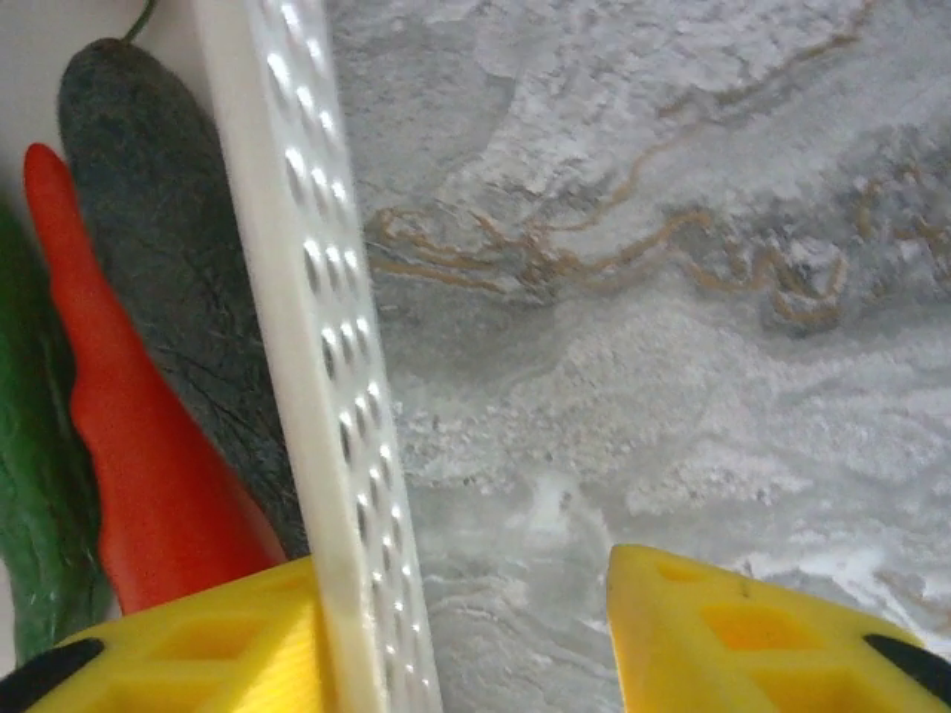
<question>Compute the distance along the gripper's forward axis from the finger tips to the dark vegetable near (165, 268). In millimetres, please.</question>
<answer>48 millimetres forward.</answer>
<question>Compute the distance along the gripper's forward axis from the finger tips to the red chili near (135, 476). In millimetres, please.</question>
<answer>39 millimetres forward.</answer>
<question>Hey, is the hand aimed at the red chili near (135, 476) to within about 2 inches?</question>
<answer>No</answer>
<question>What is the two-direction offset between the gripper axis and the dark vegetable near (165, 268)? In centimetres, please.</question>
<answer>The gripper should go 6.6 centimetres left and 3.7 centimetres up.</answer>
